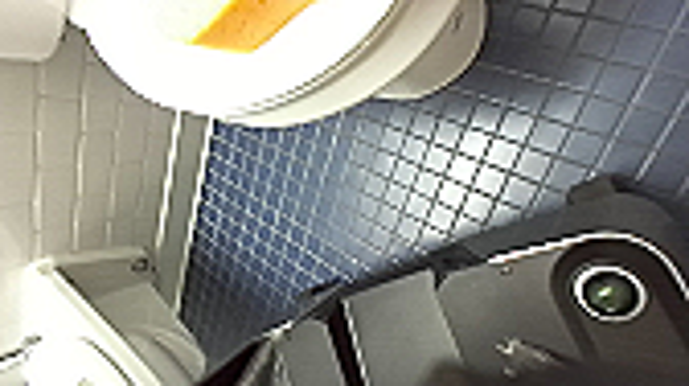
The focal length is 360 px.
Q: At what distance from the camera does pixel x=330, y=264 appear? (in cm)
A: 88.1 centimeters, roughly.
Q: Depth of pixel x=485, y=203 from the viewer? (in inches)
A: I'd estimate 25.9 inches.
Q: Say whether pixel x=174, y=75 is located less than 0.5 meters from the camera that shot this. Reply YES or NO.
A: YES.
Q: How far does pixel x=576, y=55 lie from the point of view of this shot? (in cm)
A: Maybe 55.3 centimeters.
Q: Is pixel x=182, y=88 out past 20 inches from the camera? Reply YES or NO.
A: NO.
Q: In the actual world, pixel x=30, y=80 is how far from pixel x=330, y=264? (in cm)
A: roughly 73.0 centimeters
